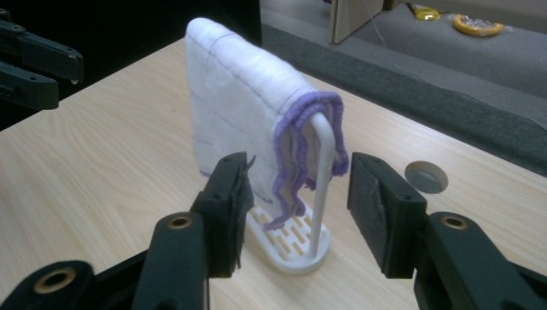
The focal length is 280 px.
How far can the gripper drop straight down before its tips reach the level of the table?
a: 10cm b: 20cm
b: 20cm
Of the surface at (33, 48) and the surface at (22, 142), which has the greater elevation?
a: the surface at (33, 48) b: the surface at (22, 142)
a: the surface at (33, 48)
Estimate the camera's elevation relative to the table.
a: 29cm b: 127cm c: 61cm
a: 29cm
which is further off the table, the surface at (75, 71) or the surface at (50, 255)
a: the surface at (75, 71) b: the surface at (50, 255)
a: the surface at (75, 71)
